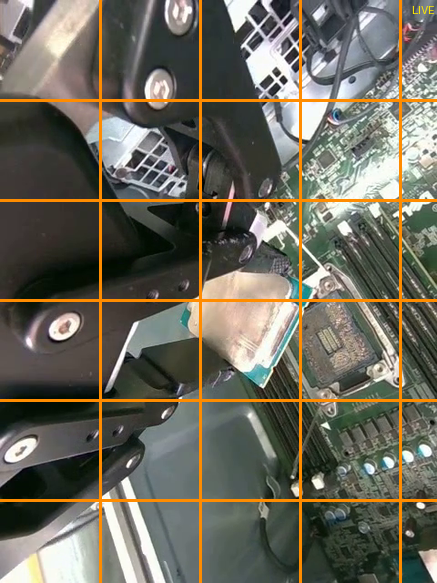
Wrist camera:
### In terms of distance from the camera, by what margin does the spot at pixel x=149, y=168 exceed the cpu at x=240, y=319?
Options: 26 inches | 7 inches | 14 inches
7 inches

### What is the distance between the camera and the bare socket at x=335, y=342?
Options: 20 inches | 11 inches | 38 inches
11 inches

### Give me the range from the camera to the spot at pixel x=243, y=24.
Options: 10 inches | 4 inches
10 inches

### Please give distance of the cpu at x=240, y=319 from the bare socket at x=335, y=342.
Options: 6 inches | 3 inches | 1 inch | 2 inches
6 inches

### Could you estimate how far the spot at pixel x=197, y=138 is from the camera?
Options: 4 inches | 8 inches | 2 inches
4 inches

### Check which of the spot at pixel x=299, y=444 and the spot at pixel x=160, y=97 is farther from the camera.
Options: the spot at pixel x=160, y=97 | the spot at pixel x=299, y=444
the spot at pixel x=299, y=444

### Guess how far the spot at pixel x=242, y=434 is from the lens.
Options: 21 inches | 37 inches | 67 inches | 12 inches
12 inches

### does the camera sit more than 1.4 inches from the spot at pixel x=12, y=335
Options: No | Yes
Yes

